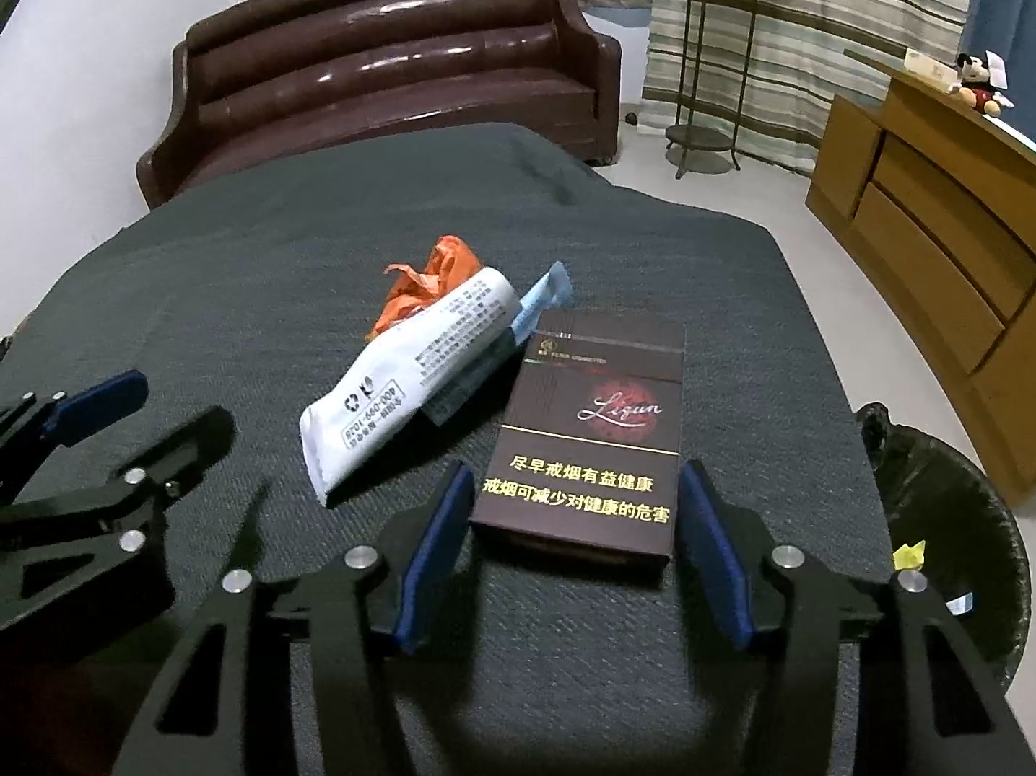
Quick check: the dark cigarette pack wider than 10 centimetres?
no
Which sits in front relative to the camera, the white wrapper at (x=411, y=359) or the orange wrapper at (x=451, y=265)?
the white wrapper
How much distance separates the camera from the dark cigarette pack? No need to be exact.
~12 centimetres
